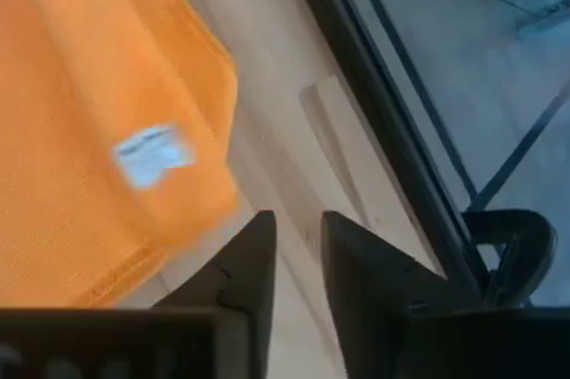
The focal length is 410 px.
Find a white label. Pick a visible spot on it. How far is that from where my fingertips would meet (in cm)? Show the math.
Where the fingertips would meet: at (299, 224), depth ≈ 10.9 cm
White label: at (153, 156), depth ≈ 17.0 cm
Ahead = object depth - fingertip depth = 17.0 - 10.9 = 6.1 cm
Right of the fingertips ≈ -5.5 cm
Down from the fingertips ≈ -1.8 cm
Straight-line distance = sqrt(ahead^2 + right^2 + down^2) = sqrt(6.1^2 + (-5.5)^2 + (-1.8)^2) = 8.4 cm
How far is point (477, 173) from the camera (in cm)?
186.9
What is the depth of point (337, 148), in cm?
26.2
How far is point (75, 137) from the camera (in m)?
0.178
